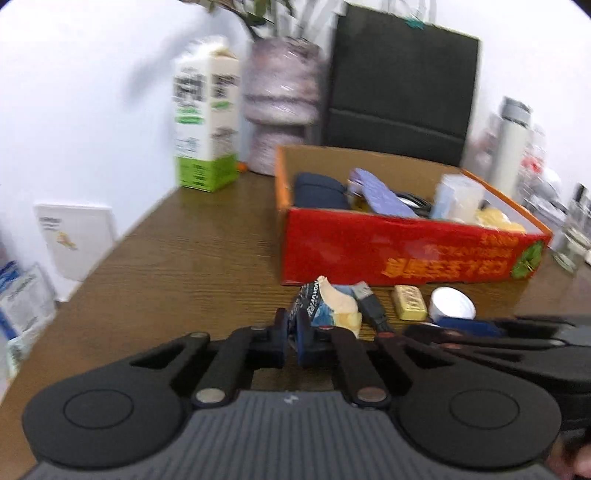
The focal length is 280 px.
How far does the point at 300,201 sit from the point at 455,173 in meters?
0.289

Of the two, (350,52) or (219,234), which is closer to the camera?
(219,234)

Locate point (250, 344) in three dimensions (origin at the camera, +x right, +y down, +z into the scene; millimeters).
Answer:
(-15, 34, 90)

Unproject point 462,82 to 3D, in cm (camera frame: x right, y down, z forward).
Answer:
(27.6, -26.8, 33.1)

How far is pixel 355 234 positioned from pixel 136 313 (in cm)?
17.6

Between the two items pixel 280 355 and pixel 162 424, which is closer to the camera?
pixel 162 424

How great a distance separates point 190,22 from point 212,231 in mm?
462

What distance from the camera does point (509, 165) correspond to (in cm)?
36.0

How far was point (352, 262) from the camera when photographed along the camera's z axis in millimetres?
213

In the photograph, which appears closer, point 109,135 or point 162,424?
point 162,424

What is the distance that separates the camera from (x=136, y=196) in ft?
2.018

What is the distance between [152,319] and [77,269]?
91.0cm

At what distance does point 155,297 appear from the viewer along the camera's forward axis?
200 millimetres

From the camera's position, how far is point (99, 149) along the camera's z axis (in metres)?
0.547

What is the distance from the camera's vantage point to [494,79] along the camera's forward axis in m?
0.391

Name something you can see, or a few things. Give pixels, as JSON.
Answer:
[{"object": "crinkly snack packet", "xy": [329, 307]}]

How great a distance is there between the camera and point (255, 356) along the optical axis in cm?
9.1

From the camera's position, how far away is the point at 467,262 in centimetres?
22.2
